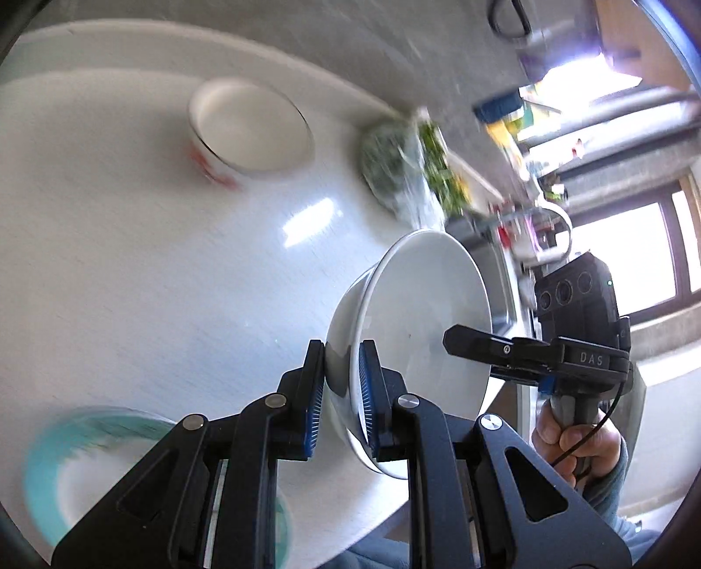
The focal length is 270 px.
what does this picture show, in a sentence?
it shows a close-up view of a black gripper grabbing a white dish over a white surface in a kitchen, with a second handheld gripper reaching in from the right.
Please determine how far apart the point at column 145, row 289 and the white countertop near column 153, row 262 are. A rough figure will do.
roughly 22 mm
What's the z-distance of the plain white bowl near column 420, row 315 from the camera? A rough figure will do.
roughly 156 mm
If I'm looking through this camera, how far away is the point at column 491, row 346? A rough figure will do.
roughly 141 mm
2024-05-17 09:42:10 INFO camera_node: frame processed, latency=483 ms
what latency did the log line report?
the latency was 483 ms.
Would you say the white countertop near column 153, row 262 sits under 400 mm away from the camera?
yes
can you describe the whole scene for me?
a black gripper is holding white dishware by the rim over a shiny white surface in a kitchen. there's a white bowl with some red on its outside, a teal-rimmed dish, and something green in clear plastic nearby. on the right, a hand holds another gripper device marked das, with a sink and bright windows behind it.
